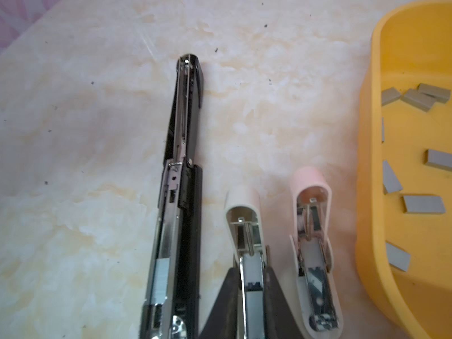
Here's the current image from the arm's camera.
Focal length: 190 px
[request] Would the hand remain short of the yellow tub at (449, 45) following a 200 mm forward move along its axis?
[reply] No.
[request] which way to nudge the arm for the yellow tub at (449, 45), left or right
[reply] That's right.
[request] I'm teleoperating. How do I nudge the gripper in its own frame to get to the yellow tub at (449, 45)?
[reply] Move 188 mm right, 105 mm up and 142 mm forward.
